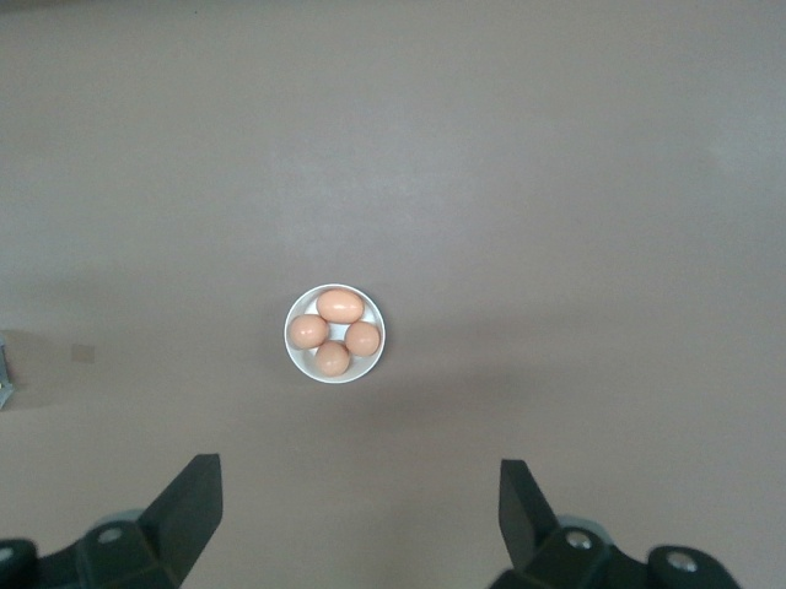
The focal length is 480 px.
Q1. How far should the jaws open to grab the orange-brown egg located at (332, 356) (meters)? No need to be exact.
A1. 0.04 meters

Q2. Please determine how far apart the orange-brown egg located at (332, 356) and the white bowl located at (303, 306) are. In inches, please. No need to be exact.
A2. 3 inches

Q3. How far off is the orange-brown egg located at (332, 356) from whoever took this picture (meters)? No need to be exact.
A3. 0.56 meters

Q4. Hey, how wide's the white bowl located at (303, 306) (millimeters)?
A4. 119 millimeters

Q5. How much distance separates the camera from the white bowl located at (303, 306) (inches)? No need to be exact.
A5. 23 inches

